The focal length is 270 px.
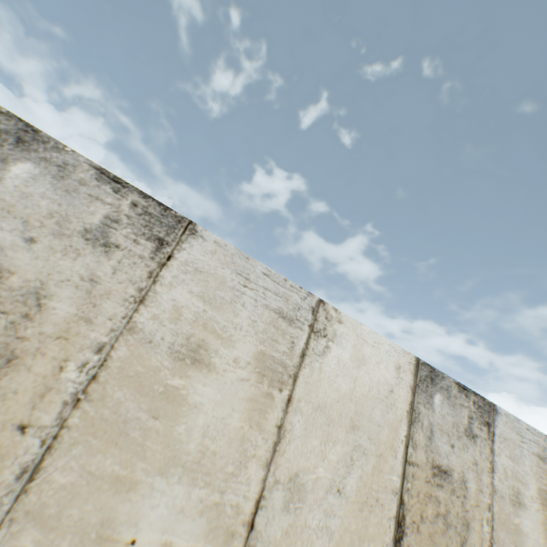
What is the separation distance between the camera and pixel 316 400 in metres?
2.06

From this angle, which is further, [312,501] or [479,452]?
[479,452]

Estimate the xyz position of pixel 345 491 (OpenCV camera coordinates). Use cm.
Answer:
(53, 158, 199)

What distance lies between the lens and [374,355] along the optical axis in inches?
95.3

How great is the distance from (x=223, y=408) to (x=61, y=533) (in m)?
0.90

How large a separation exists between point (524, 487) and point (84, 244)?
4.72m

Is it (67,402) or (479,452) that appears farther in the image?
(479,452)

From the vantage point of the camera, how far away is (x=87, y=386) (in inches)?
57.6

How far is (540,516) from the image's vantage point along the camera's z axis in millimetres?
2936

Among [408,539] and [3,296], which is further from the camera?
[408,539]

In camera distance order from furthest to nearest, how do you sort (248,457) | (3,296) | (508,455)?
(508,455) → (248,457) → (3,296)

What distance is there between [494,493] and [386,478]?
1482mm

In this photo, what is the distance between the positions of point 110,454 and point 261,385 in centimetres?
91

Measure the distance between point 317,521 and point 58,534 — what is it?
1.49 m

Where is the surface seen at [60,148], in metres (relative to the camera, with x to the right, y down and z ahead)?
(-1.31, -0.77, 1.68)

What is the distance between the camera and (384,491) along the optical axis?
2133 millimetres

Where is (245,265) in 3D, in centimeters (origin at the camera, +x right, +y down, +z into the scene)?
(-21, -6, 206)

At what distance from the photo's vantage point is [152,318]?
1685mm

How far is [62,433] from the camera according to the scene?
1.37m

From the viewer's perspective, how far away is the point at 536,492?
9.85 feet

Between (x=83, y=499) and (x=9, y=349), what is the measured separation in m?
0.83

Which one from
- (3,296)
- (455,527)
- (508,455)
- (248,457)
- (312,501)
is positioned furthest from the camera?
(508,455)

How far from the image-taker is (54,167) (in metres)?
1.64
